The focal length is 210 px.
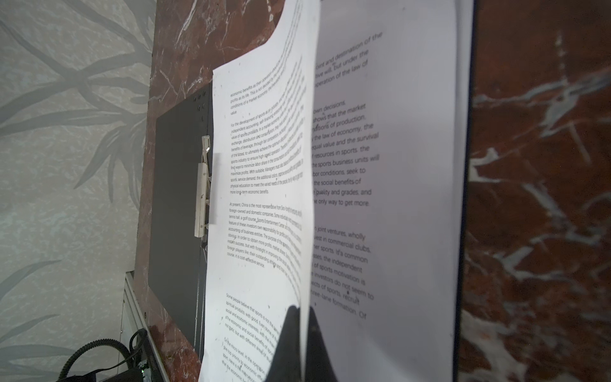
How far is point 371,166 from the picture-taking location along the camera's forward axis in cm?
11.4

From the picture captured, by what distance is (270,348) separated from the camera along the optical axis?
0.537 ft

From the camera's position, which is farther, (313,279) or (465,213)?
(313,279)

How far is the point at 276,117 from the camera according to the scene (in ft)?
0.56

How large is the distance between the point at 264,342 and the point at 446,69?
19.9cm

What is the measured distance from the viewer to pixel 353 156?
12.2 cm

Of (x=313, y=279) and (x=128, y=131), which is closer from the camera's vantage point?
(x=313, y=279)

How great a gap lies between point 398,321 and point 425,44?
120 mm

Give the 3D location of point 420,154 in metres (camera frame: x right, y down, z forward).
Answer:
(0.056, -0.016, 0.097)

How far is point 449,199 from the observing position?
8.9cm

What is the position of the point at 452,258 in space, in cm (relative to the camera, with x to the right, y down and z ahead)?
(6.3, 2.5, 8.7)

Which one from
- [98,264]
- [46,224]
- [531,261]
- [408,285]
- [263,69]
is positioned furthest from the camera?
[98,264]

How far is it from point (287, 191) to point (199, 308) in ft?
0.65

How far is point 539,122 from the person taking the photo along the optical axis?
0.08 meters

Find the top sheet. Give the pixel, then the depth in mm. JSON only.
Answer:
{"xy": [264, 198], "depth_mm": 177}

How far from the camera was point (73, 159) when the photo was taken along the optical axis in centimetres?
48.5

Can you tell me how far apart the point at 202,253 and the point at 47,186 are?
48.7cm

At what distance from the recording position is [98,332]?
1.873ft
